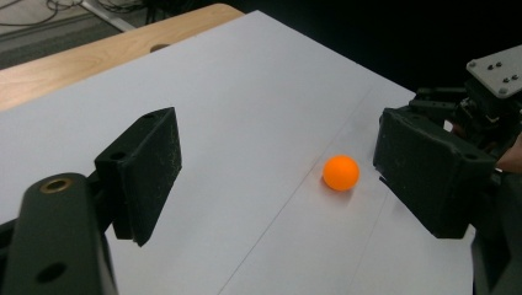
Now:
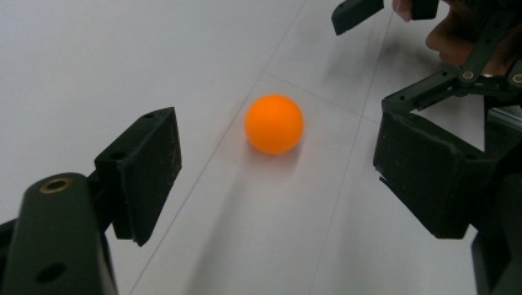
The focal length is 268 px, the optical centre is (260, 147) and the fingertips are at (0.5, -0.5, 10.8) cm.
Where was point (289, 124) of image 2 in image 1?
[351, 174]
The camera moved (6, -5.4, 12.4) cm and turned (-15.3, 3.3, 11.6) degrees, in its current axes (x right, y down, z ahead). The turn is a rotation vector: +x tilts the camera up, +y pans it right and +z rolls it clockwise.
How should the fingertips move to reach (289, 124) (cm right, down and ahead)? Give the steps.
In image 1: (351, 174)
Lens distortion: small
With the camera's turn undone = (351, 174) rotated by (15.3, -3.3, -11.6) degrees = (332, 85)
Disparity in x = 332 - 289 = 43 px
Pixels from centre = 332 - 260 = 72 px
Depth = (focal length * move right - pixels from centre * move ahead) / disparity = (268 * 6 - 72 * 12.4) / 43 = (1608 - 892.8) / 43 = 715.2 / 43 = 16.6 cm
Right of the camera = (x - centre x) * depth / focal length = (289 - 260) * 16.6 / 268 = 1.8 cm
Down from the camera = (y - centre y) * depth / focal length = (124 - 147) * 16.6 / 268 = -1.4 cm
Offset = (right, down, depth) - fingertips = (1.8, -1.4, 16.6) - (0.5, -0.5, 10.8) = (1.3, -0.9, 5.8) cm
Between the fingers? no
